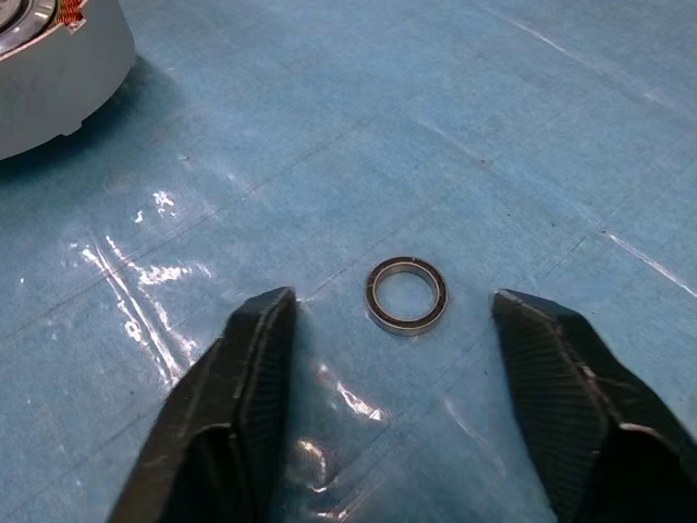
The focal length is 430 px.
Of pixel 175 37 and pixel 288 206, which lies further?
pixel 175 37

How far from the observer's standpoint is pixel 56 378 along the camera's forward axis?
97mm

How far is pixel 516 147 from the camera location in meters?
0.137

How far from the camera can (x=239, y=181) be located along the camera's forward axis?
13.0 centimetres

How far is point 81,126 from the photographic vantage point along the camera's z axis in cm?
14.2

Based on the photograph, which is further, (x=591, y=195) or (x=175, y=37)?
(x=175, y=37)

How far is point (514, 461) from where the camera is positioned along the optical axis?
0.087 metres

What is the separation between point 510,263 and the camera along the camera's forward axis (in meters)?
0.113

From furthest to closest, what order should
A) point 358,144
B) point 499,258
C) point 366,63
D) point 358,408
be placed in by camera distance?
point 366,63, point 358,144, point 499,258, point 358,408

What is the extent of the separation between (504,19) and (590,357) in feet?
0.538

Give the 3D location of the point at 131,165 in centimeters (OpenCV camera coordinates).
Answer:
(-6.6, -3.0, 13.3)

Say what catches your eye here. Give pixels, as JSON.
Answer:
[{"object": "small ring", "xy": [406, 294]}]

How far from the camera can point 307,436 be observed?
9.0 cm

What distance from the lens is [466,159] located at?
0.134 m

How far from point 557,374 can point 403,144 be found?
8.7 centimetres

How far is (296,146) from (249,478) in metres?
0.100

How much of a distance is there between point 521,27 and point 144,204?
163 mm

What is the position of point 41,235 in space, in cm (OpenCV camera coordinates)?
(-8.4, -0.8, 11.8)
